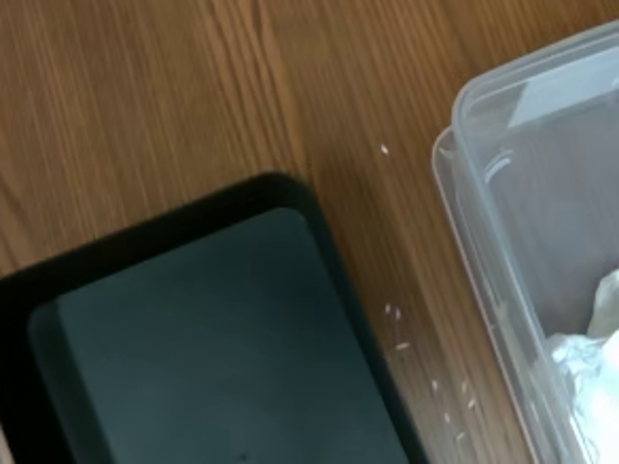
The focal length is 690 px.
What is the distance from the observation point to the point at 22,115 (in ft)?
1.426

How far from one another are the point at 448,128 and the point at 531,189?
61 millimetres

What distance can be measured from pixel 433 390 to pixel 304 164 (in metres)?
0.153

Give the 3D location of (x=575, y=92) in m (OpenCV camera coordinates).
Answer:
(0.143, -0.076, 0.359)

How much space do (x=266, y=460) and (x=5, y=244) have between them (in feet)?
0.631

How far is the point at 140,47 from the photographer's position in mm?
437

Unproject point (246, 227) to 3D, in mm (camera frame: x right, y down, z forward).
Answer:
(-34, -2, 409)

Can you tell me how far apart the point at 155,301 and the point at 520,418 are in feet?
0.716

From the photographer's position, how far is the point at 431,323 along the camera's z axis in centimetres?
39.2

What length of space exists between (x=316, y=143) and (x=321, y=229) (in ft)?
0.176

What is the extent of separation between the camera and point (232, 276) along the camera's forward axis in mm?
405

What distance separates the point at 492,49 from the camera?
0.420 metres

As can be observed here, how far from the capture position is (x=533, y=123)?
38.9 cm

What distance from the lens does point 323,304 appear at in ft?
1.303

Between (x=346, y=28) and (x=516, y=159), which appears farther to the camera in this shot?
(x=346, y=28)

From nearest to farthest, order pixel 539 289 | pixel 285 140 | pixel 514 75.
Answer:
pixel 514 75 → pixel 539 289 → pixel 285 140

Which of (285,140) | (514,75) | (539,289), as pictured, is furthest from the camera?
(285,140)

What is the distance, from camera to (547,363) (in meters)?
0.311

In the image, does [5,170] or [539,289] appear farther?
[5,170]

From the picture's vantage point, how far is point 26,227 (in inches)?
16.61

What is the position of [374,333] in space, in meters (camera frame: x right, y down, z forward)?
(0.038, 0.058, 0.393)

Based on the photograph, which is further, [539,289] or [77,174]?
[77,174]

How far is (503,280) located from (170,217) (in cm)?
19.2
